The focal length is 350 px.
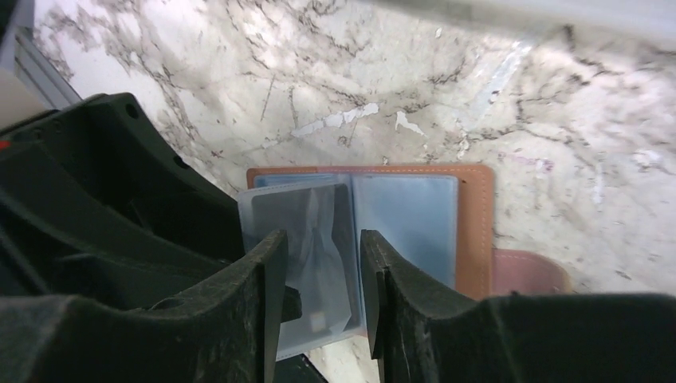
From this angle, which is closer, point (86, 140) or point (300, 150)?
point (86, 140)

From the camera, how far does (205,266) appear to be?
0.455 feet

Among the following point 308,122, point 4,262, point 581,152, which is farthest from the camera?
point 308,122

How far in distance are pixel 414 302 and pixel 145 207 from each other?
0.152m

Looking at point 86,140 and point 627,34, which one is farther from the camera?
point 86,140

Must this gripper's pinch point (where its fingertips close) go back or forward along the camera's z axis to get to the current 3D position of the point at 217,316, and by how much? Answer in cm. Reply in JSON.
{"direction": "back", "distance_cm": 8.6}

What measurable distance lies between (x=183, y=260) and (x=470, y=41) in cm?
15.4

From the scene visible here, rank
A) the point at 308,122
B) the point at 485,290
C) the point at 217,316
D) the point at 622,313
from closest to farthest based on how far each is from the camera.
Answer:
the point at 622,313
the point at 217,316
the point at 485,290
the point at 308,122

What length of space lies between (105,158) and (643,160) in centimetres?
22.5

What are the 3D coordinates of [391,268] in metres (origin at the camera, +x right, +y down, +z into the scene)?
(0.014, 0.021, 0.097)

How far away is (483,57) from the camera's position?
6.04 inches

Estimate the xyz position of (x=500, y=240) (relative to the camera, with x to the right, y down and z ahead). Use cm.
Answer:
(7.5, 2.2, 16.1)

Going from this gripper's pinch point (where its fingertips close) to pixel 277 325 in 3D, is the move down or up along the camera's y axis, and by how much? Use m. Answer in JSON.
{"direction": "down", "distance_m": 0.027}

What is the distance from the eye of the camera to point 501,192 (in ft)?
0.518

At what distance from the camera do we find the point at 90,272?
130mm

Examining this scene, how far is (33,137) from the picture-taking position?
0.409ft

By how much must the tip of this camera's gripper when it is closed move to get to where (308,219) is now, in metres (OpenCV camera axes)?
(-0.010, -0.005, 0.034)

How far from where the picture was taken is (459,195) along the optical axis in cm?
16.7

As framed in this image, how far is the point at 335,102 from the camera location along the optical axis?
0.200 meters

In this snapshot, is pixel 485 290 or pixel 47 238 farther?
pixel 485 290

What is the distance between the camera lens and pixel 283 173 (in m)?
0.230

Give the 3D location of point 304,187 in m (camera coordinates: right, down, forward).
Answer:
(-0.019, -0.003, 0.182)

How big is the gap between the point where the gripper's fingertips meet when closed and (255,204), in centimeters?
4.1

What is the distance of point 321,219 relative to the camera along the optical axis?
0.616ft

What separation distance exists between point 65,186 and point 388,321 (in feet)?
0.379

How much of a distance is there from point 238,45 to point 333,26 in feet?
0.259

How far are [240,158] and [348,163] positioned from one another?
93 mm
